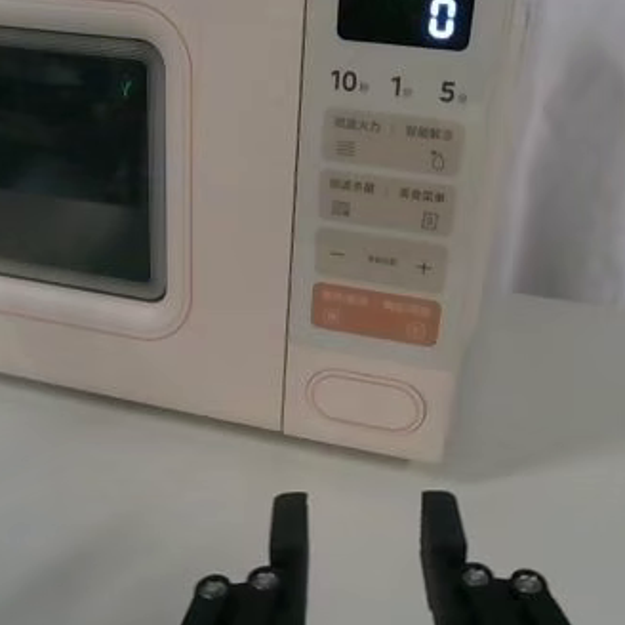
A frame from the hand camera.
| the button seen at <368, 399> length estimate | 6 cm |
